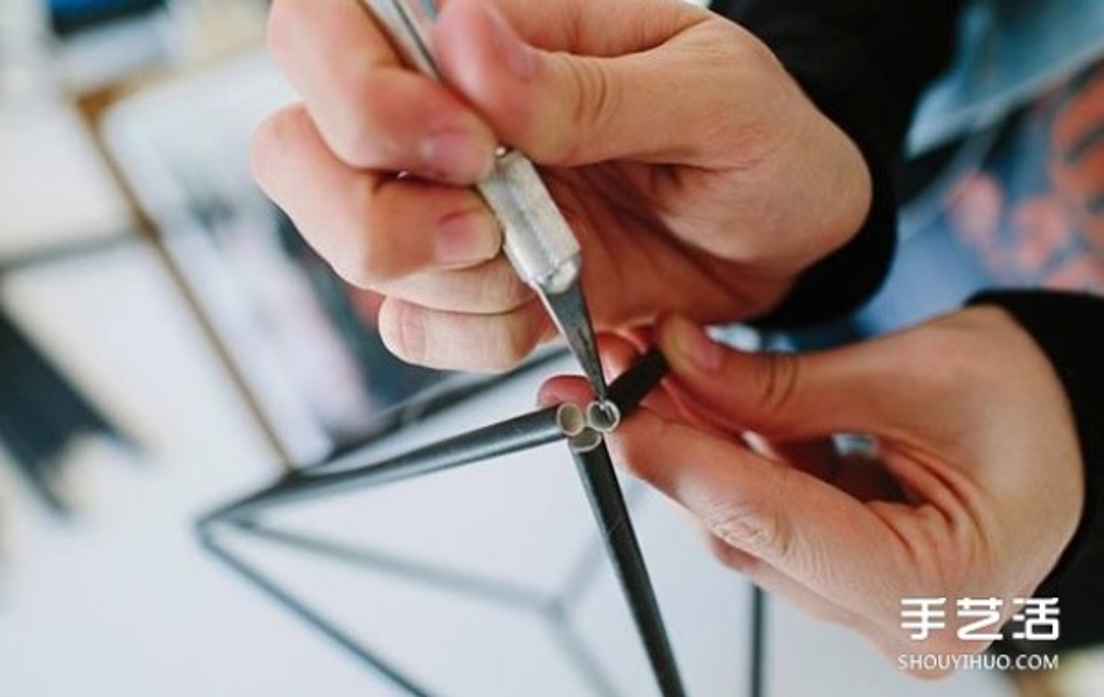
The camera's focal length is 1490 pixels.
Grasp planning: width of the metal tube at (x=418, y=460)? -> I'd say 0.6 centimetres.
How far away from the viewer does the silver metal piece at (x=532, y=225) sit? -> It's about 36.7 centimetres away.
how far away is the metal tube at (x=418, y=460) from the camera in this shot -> Maybe 42.6 centimetres.
